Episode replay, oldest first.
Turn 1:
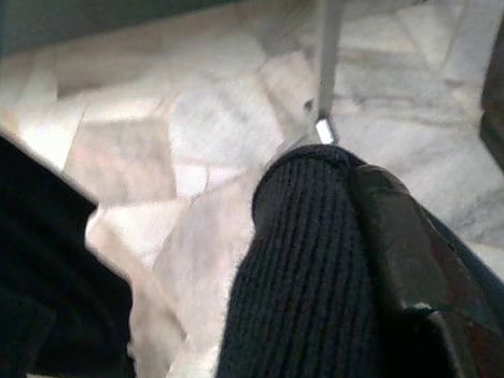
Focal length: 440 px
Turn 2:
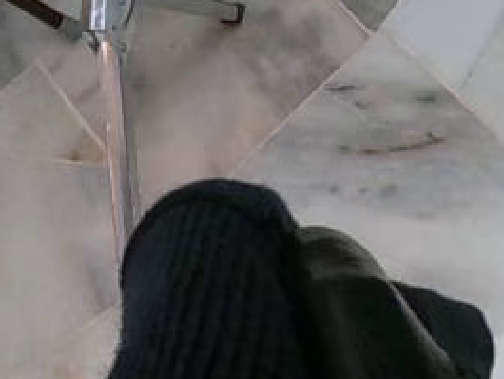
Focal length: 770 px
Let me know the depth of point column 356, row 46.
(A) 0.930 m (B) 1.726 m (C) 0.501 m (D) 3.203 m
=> (A)
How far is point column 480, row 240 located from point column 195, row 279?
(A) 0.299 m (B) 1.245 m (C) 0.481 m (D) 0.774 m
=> (D)
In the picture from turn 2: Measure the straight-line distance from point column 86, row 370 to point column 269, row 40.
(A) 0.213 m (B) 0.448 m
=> (B)
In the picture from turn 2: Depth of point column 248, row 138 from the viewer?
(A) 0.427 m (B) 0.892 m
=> (B)
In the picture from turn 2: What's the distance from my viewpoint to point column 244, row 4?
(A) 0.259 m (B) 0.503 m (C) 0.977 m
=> (C)
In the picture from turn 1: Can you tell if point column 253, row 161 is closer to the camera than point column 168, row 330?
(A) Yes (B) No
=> (B)
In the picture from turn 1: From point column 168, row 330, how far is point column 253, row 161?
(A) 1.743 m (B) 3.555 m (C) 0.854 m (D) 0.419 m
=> (D)
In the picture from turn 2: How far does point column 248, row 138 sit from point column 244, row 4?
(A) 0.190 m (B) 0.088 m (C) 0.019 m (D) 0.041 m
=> (A)
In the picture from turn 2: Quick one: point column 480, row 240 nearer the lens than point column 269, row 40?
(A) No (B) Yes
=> (B)
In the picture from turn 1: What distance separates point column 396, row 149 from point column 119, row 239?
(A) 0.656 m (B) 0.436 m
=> (A)
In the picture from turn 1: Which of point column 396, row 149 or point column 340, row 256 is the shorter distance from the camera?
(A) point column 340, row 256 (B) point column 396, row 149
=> (A)
